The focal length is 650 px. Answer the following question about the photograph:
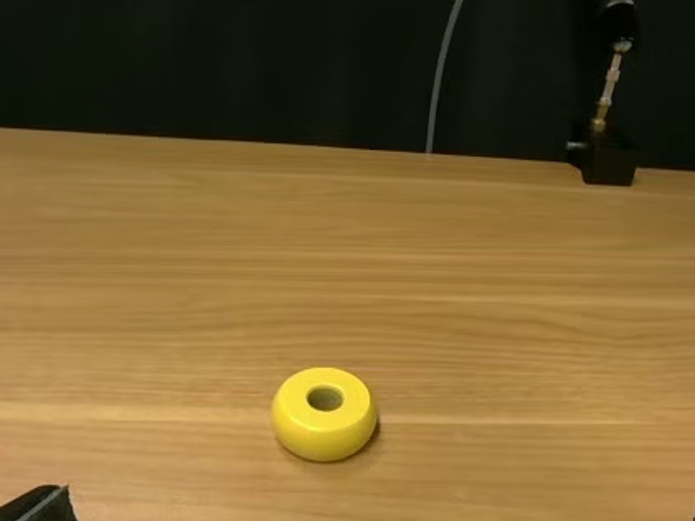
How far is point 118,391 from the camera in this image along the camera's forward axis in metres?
0.316

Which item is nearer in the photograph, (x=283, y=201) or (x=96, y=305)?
(x=96, y=305)

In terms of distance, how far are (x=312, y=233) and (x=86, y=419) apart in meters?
0.216

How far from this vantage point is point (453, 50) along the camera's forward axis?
641 mm

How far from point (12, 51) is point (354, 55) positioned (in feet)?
1.070

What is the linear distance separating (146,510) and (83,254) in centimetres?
21.4

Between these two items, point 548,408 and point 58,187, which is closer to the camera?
point 548,408

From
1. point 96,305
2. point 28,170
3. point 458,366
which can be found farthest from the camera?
point 28,170

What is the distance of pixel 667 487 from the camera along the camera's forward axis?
0.283 meters

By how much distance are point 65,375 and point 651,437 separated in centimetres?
29.5

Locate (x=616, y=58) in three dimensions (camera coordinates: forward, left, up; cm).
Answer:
(57.8, -24.1, 18.1)

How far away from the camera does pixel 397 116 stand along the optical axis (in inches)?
26.42

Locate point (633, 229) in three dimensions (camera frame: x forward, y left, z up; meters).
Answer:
(0.511, -0.230, 0.025)

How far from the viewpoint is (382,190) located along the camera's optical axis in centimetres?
53.9

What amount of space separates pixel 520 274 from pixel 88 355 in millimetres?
275

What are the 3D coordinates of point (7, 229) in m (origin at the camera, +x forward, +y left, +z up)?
(0.443, 0.228, 0.020)

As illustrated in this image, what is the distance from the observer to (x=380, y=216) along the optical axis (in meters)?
0.497

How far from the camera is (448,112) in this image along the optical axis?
668mm

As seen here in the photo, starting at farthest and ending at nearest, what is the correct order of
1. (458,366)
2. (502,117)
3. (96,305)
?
(502,117)
(96,305)
(458,366)

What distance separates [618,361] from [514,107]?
0.372m

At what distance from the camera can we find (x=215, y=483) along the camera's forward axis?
27.1cm

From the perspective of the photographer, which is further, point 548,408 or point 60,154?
point 60,154

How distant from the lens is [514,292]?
418mm
